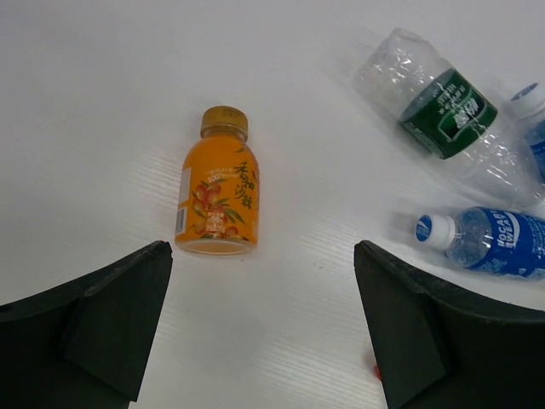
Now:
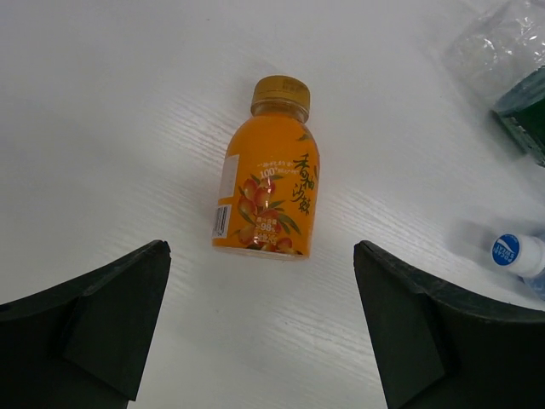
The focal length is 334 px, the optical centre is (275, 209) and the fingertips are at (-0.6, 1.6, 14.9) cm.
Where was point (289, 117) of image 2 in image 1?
[230, 136]
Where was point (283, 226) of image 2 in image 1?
[229, 217]
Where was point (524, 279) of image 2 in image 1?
[446, 253]
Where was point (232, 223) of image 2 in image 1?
[189, 220]
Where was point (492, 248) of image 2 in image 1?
[415, 230]
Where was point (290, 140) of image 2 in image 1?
[230, 152]
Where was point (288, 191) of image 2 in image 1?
[231, 190]
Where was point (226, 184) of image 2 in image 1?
[182, 192]
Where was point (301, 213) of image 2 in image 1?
[244, 207]
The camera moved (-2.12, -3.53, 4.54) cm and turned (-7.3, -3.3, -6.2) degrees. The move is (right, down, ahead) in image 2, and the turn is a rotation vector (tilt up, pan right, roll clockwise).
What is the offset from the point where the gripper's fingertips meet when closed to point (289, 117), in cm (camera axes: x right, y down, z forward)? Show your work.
Same point in image 1: (230, 136)
Lens distortion: small
Corrected for the turn = (230, 136) rotated by (7.3, 3.3, 6.2) degrees = (259, 87)
Shift in x = 259 − 289 = -30 px
Pixels from centre = 259 − 275 = -16 px
Depth = (focal length × move right − pixels from centre × move ahead) ÷ shift = (334 × (-2.12) − (-16) × 4.54) ÷ (-30) = (-708.08 − (-72.64)) ÷ (-30) = -635.44 ÷ (-30) = 21.2 cm
Right of the camera = (x − centre x) × depth ÷ focal length = (289 − 275) × 21.2 ÷ 334 = 0.9 cm
Down from the camera = (y − centre y) × depth ÷ focal length = (117 − 209) × 21.2 ÷ 334 = -5.8 cm
From the fingertips = (right, down, depth) − fingertips = (0.9, -5.8, 21.2) − (-0.6, 1.6, 14.9) = (1.5, -7.4, 6.3) cm
If I closed now, would that point be between the fingertips? no
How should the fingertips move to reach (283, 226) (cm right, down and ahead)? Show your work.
Same point in image 1: (229, 217)
Lens distortion: small
Corrected for the turn = (229, 217) rotated by (7.3, 3.3, 6.2) degrees = (250, 170)
Shift in y = 170 − 226 = -56 px
Pixels from centre = 170 − 209 = -39 px
Depth = (focal length × move down − pixels from centre × move ahead) ÷ shift = (334 × (-3.53) − (-39) × 4.54) ÷ (-56) = (-1179.02 − (-177.06)) ÷ (-56) = -1001.96 ÷ (-56) = 17.9 cm
Right of the camera = (x − centre x) × depth ÷ focal length = (283 − 275) × 17.9 ÷ 334 = 0.4 cm
Down from the camera = (y − centre y) × depth ÷ focal length = (226 − 209) × 17.9 ÷ 334 = 0.9 cm
From the fingertips = (right, down, depth) − fingertips = (0.4, 0.9, 17.9) − (-0.6, 1.6, 14.9) = (1.0, -0.7, 3.0) cm
If I closed now, would that point be between the fingertips? no
